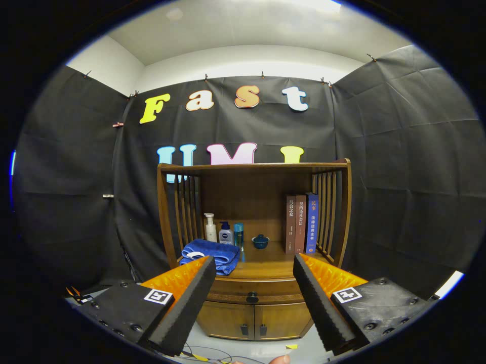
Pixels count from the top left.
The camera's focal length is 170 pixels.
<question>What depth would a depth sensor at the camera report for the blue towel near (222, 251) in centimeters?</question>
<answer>~51.1 centimeters.</answer>
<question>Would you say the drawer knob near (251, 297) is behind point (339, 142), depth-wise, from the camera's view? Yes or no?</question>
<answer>No.</answer>
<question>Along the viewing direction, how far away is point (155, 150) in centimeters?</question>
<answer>~114.6 centimeters.</answer>
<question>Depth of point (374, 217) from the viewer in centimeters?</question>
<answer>~73.8 centimeters.</answer>
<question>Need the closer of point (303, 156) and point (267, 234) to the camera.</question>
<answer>Point (267, 234).</answer>
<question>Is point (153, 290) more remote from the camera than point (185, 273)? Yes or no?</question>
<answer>No.</answer>
